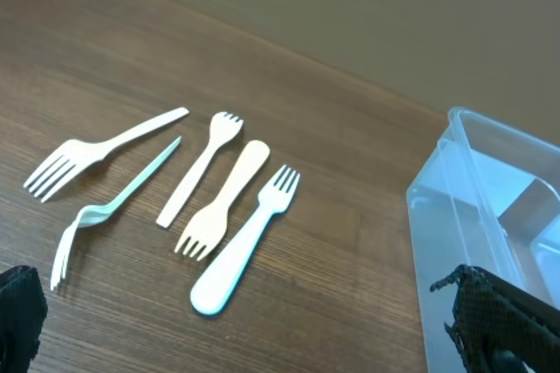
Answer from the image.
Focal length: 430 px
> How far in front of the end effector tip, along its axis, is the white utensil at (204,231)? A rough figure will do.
18 centimeters
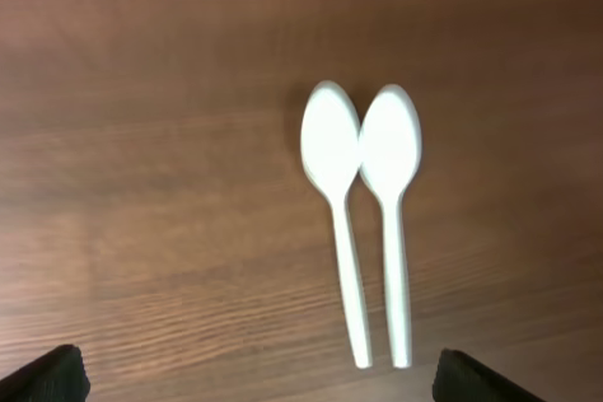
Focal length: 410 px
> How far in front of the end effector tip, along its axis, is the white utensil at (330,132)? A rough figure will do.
17 centimeters
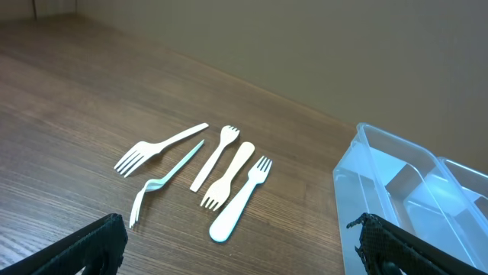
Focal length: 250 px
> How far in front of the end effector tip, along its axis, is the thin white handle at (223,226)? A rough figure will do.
13 centimeters
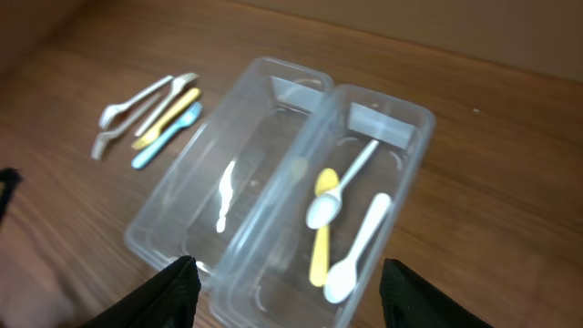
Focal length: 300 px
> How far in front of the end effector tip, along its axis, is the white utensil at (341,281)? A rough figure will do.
20 centimeters
